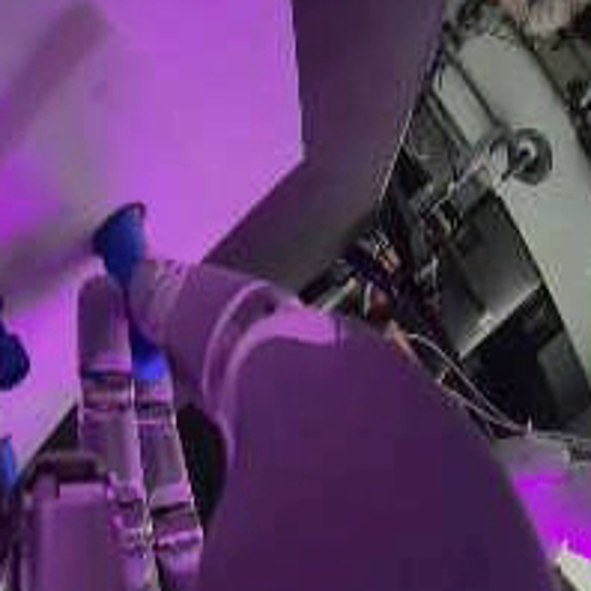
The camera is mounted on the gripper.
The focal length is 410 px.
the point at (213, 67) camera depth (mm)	119
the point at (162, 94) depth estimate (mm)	108
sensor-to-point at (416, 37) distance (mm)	219
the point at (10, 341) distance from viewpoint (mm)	96
